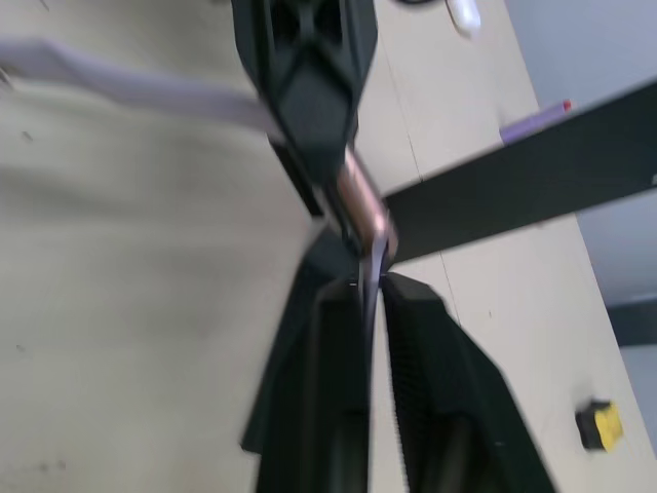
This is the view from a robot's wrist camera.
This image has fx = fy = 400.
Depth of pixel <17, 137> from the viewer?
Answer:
0.144 m.
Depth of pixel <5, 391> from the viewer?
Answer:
0.123 m.
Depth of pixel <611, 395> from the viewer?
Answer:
0.511 m.
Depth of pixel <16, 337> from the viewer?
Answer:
0.129 m.
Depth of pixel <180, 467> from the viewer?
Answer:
0.151 m.
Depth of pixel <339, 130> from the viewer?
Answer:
0.090 m.
